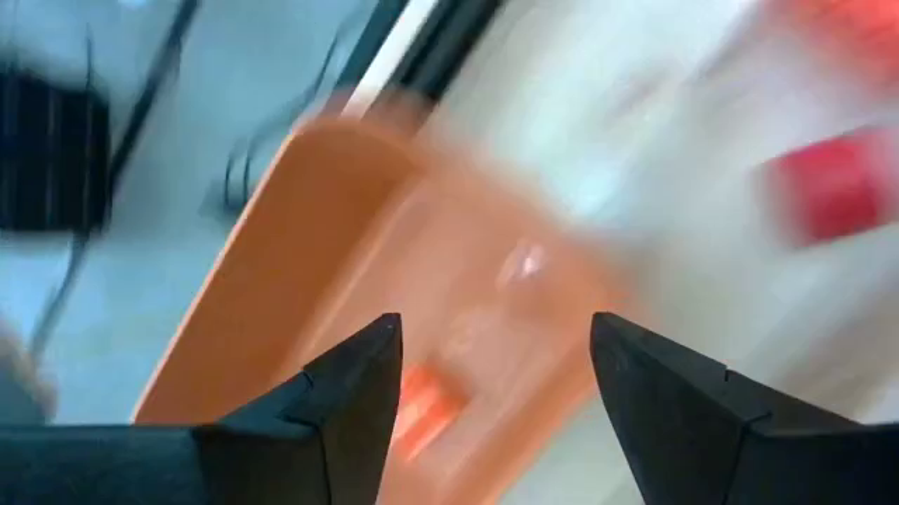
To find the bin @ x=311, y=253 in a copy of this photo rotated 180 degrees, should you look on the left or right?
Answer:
right
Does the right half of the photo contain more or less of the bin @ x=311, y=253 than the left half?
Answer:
less
